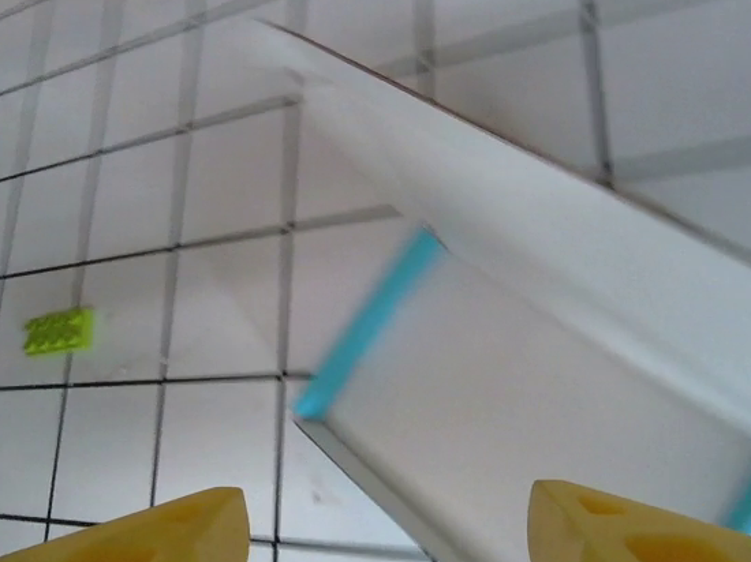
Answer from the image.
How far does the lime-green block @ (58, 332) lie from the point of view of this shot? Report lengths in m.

0.423 m.

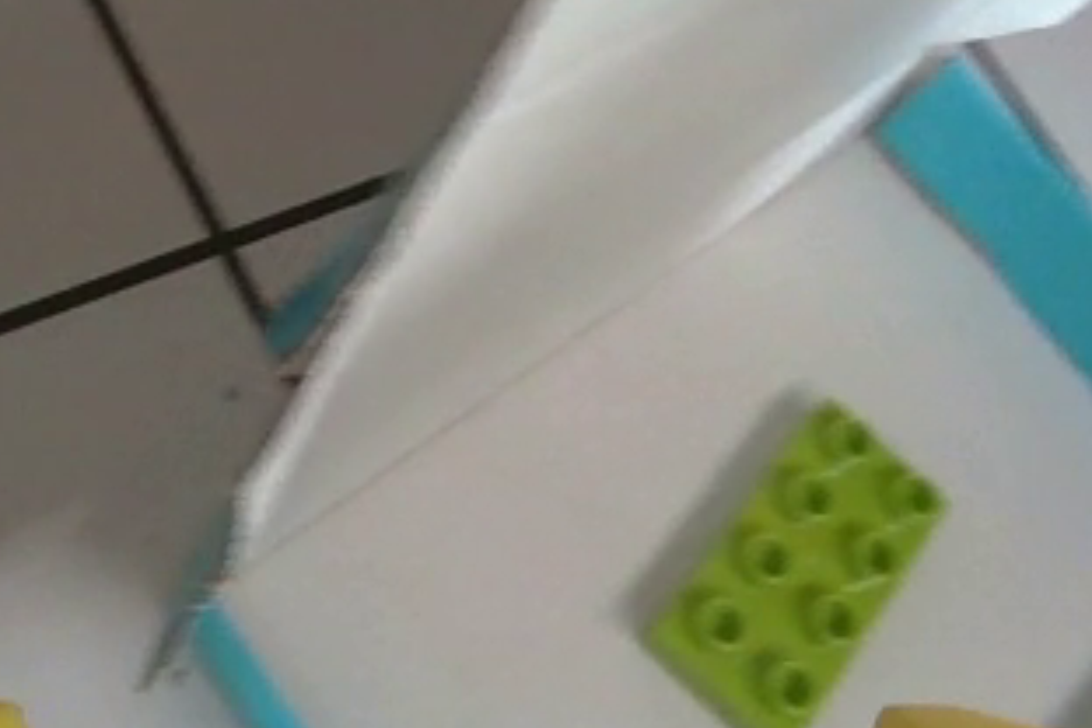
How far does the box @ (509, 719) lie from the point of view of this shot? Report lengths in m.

0.239 m.

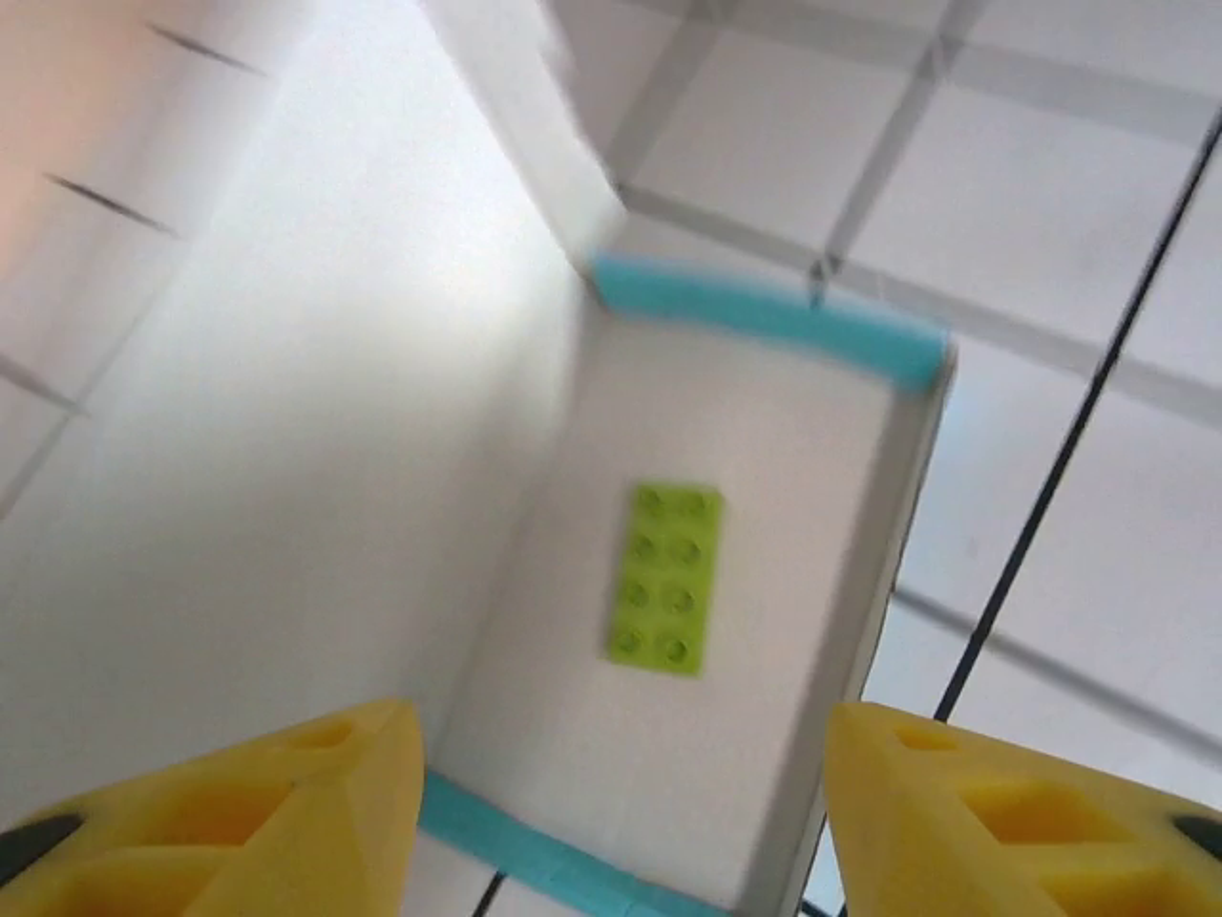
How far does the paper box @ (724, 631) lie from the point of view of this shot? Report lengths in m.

0.261 m.

